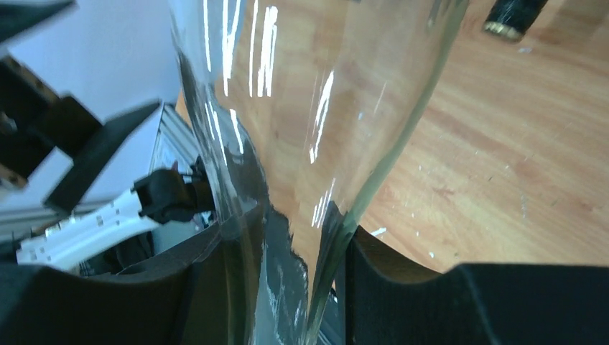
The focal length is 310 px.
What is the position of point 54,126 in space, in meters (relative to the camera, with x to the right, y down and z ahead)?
(-0.211, -0.037, 0.261)

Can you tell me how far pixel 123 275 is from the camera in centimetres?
6.3

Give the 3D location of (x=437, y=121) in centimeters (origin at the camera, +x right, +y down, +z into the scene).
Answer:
(14.5, -5.2, 32.9)

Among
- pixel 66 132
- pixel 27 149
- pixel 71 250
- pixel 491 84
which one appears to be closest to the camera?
pixel 27 149

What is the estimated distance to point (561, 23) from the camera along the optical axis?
0.841 feet

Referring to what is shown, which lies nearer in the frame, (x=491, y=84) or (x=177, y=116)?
(x=491, y=84)

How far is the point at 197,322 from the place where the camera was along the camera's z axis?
0.259 ft

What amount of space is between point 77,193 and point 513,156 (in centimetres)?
38.6

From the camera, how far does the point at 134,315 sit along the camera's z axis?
0.05 m

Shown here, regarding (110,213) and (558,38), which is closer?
(558,38)

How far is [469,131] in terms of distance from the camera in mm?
308

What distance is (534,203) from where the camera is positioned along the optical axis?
0.903 ft

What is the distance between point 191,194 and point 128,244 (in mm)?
454

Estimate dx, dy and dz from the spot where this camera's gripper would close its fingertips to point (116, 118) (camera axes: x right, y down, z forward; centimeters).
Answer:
(-16.8, -6.9, 14.0)

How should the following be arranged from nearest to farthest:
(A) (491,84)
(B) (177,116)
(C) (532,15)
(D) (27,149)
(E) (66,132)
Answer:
(C) (532,15) < (D) (27,149) < (E) (66,132) < (A) (491,84) < (B) (177,116)

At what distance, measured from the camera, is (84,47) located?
1.936 ft

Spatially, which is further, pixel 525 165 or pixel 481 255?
pixel 481 255

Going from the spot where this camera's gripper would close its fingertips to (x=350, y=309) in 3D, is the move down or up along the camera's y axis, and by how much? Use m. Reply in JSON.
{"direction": "down", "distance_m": 0.023}

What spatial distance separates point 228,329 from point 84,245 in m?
0.48

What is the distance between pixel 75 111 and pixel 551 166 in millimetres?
427

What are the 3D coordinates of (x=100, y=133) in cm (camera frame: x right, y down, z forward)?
(-18.6, -3.4, 28.3)

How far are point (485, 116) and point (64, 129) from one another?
1.274 feet

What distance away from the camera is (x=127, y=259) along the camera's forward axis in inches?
32.96

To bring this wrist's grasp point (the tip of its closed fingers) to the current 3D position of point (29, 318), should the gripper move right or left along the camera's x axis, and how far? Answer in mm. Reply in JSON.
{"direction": "left", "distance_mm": 25}

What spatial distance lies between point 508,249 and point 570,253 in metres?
0.04

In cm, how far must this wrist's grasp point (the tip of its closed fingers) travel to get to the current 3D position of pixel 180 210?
41.2

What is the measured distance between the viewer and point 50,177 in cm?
68.7
